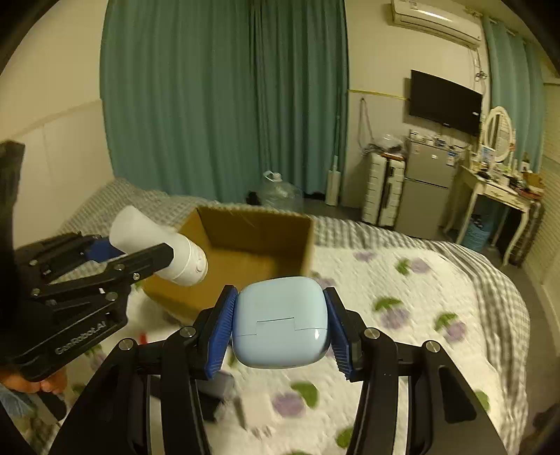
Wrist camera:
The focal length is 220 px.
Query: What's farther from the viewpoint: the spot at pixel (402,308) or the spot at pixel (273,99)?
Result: spot at pixel (273,99)
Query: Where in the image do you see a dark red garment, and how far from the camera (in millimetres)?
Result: can't see any dark red garment
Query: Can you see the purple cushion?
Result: no
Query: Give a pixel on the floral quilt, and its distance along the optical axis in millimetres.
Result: (402,298), 309 mm
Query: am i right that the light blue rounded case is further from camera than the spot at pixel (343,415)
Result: no
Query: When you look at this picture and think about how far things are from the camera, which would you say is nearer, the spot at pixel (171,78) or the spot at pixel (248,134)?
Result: spot at pixel (171,78)
